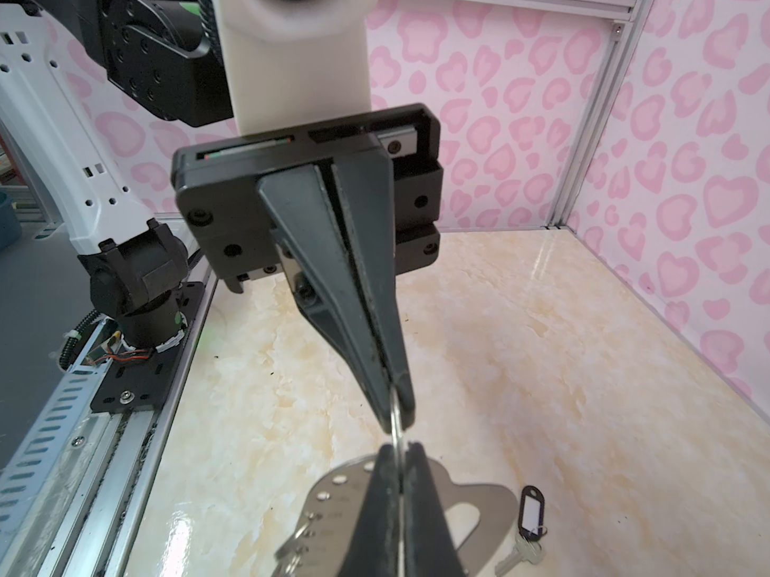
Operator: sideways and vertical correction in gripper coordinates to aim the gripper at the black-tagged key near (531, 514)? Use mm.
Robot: You'd move 129 millimetres right and 265 millimetres down.
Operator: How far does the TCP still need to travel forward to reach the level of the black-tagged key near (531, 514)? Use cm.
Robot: It's 13.7 centimetres.
